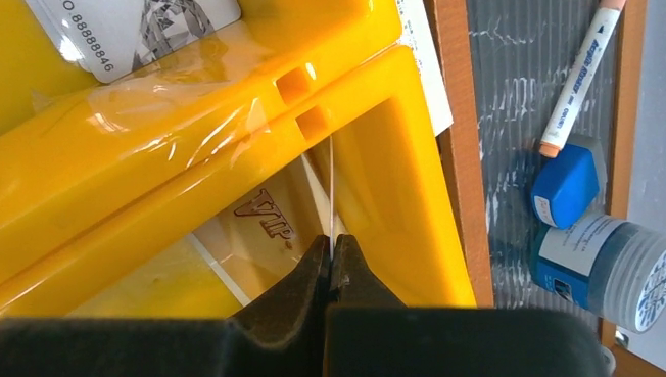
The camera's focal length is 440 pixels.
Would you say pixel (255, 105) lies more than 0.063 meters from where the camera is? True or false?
True.
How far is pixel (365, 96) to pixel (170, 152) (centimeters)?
4.9 centimeters.
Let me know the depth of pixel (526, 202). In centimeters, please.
29.3 centimeters.
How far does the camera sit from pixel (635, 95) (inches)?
12.0 inches.
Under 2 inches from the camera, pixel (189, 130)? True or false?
False.
